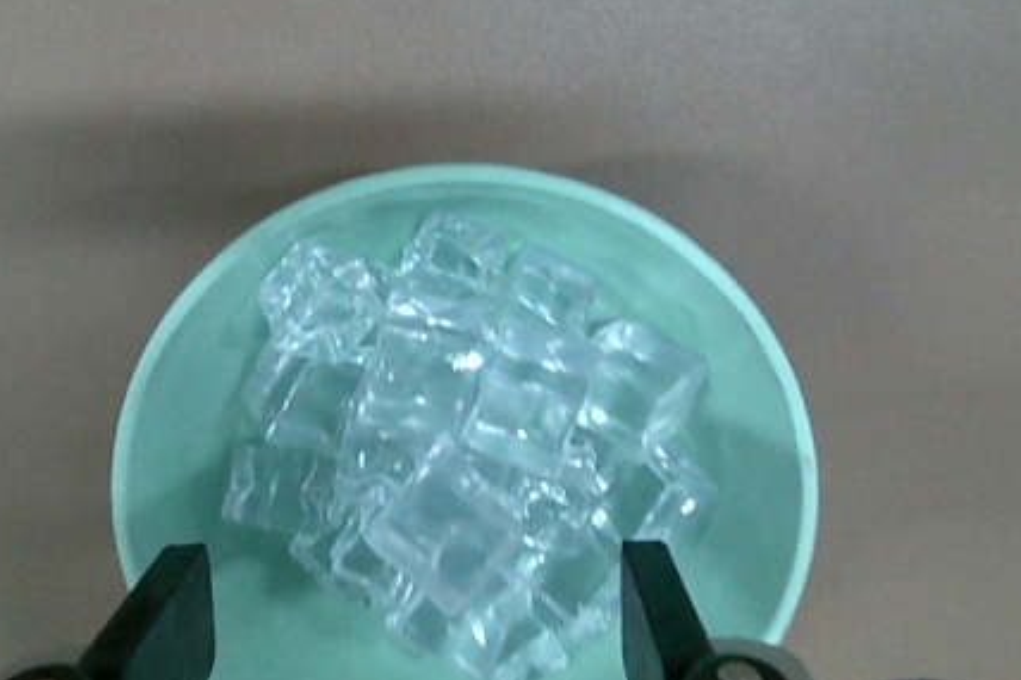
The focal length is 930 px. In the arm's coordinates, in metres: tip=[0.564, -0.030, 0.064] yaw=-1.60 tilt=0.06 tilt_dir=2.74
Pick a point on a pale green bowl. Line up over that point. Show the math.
Pale green bowl: pixel (184, 380)
Spot straight below the gripper: (429, 477)
Gap right in the image ≈ -0.048 m
Gap up in the image ≈ 0.029 m
Image right, in the arm's axes = (cos(yaw), sin(yaw)) = (cos(-1.60), sin(-1.60)) = (-0.029, -1.000)
Image up, in the arm's axes = (-sin(yaw), cos(yaw)) = (1.000, -0.029)
Move = gap right × image right + gap up × image up = -0.048 × (-0.029, -1.000) + 0.029 × (1.000, -0.029) = (0.030, 0.047) m
Goal = tip + move = (0.564, -0.030) + (0.030, 0.047) = (0.594, 0.017) m
Distance to move = √(0.030² + 0.047²) = 0.056 m
Lined up before the move (within 0.02 m)? 0.056 ≥ 0.02, so no
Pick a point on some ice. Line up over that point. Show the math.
Ice: pixel (473, 428)
Spot straight below the gripper: (429, 477)
Gap right in the image ≈ 0.010 m
Gap up in the image ≈ 0.011 m
Image right, in the arm's axes = (cos(yaw), sin(yaw)) = (cos(-1.60), sin(-1.60)) = (-0.029, -1.000)
Image up, in the arm's axes = (-sin(yaw), cos(yaw)) = (1.000, -0.029)
Move = gap right × image right + gap up × image up = 0.010 × (-0.029, -1.000) + 0.011 × (1.000, -0.029) = (0.011, -0.010) m
Goal = tip + move = (0.564, -0.030) + (0.011, -0.010) = (0.575, -0.040) m
Distance to move = √(0.011² + (-0.010)²) = 0.015 m
Lined up before the move (within 0.02 m)? 0.015 < 0.02, so yes
